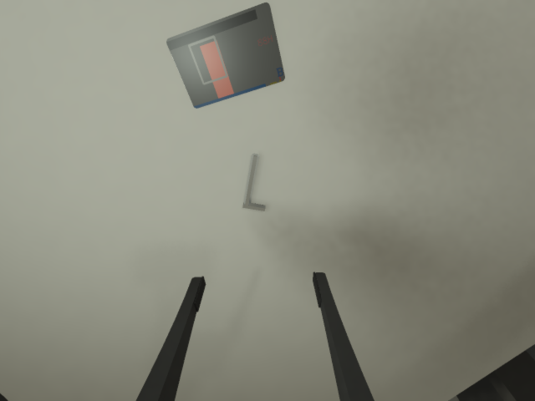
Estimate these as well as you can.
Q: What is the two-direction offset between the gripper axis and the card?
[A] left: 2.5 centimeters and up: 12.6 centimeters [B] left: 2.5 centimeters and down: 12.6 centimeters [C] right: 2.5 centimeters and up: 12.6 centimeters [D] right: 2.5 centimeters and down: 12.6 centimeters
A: [A] left: 2.5 centimeters and up: 12.6 centimeters
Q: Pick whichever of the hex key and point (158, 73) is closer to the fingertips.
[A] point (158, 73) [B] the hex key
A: [B] the hex key
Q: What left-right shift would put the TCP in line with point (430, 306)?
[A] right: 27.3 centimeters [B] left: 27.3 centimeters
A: [A] right: 27.3 centimeters
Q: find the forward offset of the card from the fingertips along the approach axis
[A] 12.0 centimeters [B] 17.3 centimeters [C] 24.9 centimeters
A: [A] 12.0 centimeters
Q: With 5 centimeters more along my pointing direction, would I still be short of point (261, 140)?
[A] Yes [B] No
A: [A] Yes
